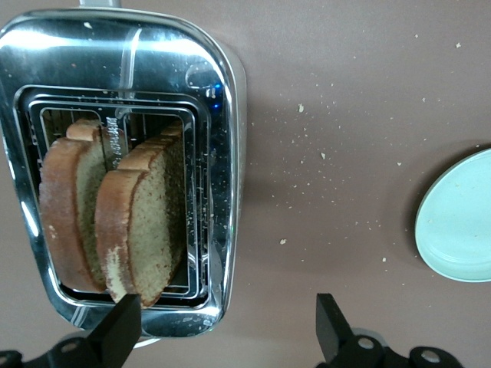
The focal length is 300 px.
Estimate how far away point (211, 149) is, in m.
0.187
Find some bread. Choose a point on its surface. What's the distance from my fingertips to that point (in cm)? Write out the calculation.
Where the fingertips would meet: at (229, 299), depth ≈ 16.4 cm
Bread: at (140, 208), depth ≈ 17.3 cm
Forward = object depth − fingertip depth = 17.3 − 16.4 = 0.9 cm
Right of the fingertips ≈ -5.2 cm
Down from the fingertips ≈ -5.0 cm
Straight-line distance = √(forward² + right² + down²) = √(0.9² + (-5.2)² + (-5.0)²) = 7.3 cm
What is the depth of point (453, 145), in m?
0.363
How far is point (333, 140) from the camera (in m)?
0.365
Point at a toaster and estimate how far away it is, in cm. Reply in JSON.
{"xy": [140, 72], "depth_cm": 16.8}
